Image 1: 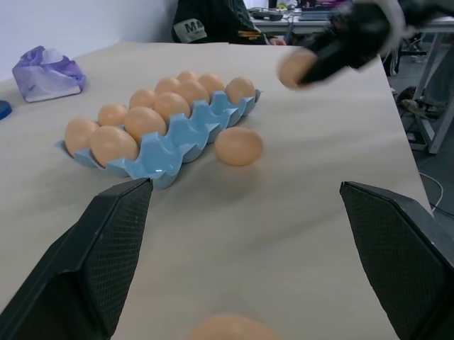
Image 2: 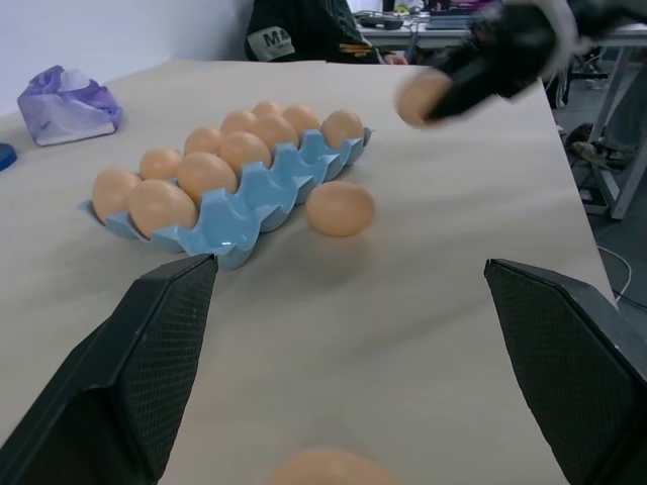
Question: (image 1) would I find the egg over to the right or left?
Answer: left

